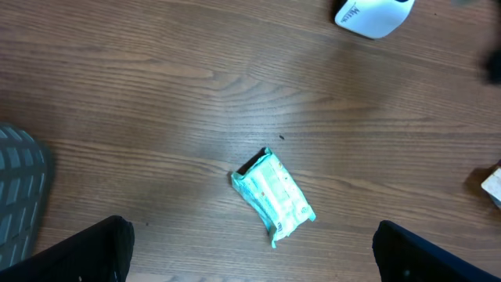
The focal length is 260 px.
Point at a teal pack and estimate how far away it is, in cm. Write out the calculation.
Pixel: (274, 195)
Edges: (248, 160), (294, 230)
Apparent span = sqrt((294 - 248)^2 + (230 - 160)^2) = 84 px
True span: about 11.6 cm
Distance from the camera = focal length * true span / apparent span = 260 * 11.6 / 84 = 35.9 cm
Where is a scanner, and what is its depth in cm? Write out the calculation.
Pixel: (373, 12)
Edges: (332, 19), (405, 19)
Apparent span = 405 - 332 = 73 px
True span: about 9.9 cm
Distance from the camera = focal length * true span / apparent span = 260 * 9.9 / 73 = 35.3 cm
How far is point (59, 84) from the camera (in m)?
0.317
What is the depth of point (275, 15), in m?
0.374
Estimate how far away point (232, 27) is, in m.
0.361
